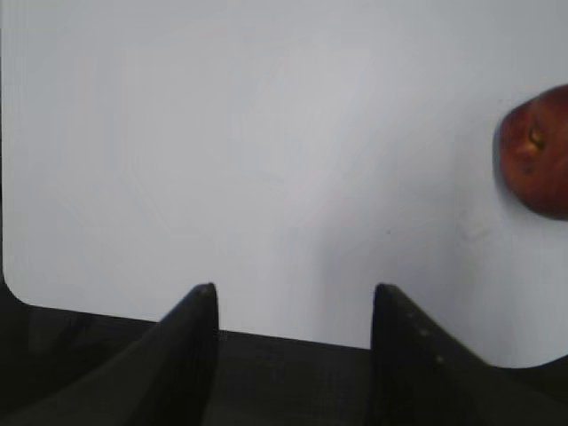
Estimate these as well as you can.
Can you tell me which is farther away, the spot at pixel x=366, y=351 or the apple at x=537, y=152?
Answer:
The spot at pixel x=366, y=351
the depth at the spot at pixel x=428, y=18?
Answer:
28.4 centimeters
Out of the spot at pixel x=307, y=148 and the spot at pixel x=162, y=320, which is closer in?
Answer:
The spot at pixel x=162, y=320
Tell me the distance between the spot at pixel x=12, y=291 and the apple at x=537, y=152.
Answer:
40.0 centimeters
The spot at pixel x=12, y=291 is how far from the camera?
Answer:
36.9 centimeters
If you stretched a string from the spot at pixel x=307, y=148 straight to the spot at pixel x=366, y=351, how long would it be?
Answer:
14.8 centimeters
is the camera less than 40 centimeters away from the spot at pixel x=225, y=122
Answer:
Yes
